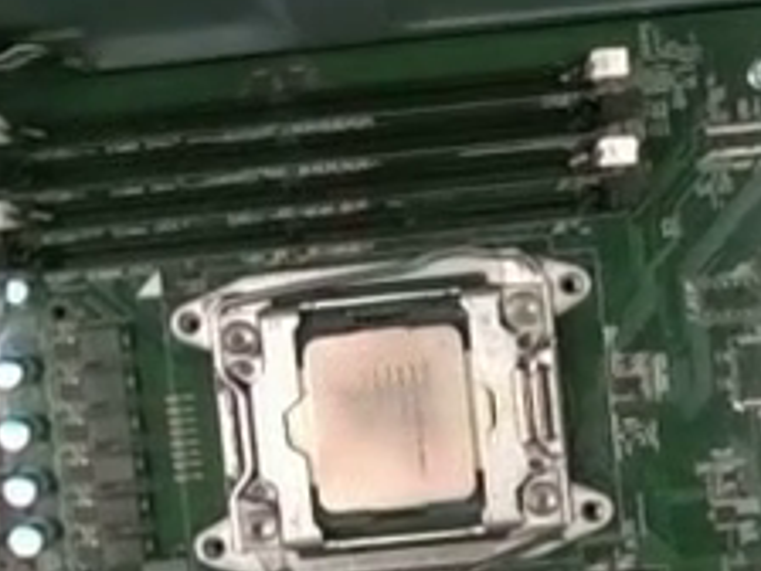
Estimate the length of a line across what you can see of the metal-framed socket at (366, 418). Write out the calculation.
Real size ~ 8.3 cm
Endpoints: (223, 434), (561, 398)
Size in pixels = sqrt((561 - 223)**2 + (434 - 398)**2) = 340 px
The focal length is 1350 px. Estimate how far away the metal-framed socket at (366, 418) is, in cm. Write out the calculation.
Depth = focal length * real size / size in pixels = 1350 * 8.3 / 340 = 33.0 cm
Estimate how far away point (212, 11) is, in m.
0.297
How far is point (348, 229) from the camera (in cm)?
33.0
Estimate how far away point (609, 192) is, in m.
0.321
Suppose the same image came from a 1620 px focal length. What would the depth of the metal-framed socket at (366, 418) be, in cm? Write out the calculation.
Depth = focal length * real size / size in pixels = 1620 * 8.3 / 340 = 39.5 cm
